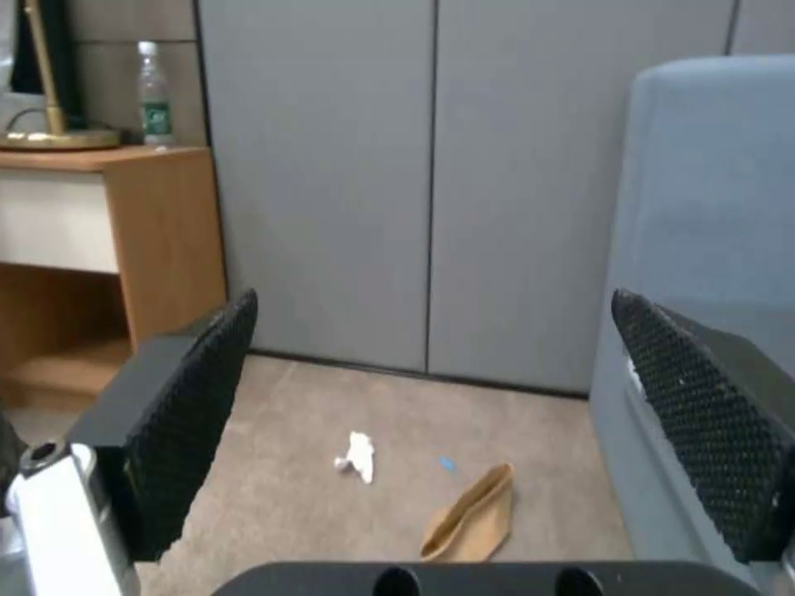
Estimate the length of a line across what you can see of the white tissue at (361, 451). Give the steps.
True size ≈ 7.1 cm
Opposite edges: (353, 469), (369, 437)
Size in the image = √((369 - 353)² + (469 - 437)²) = 36 px
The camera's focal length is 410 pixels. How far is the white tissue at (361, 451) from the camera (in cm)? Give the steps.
Distance = focal length × true size / size in the image = 410 × 7.1 / 36 = 80.9 cm
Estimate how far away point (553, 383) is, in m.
1.04
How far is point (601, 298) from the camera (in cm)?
93.0
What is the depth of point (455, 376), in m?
1.09
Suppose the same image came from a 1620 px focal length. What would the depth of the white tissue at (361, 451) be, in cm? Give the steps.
Distance = focal length × true size / size in the image = 1620 × 7.1 / 36 = 319.5 cm
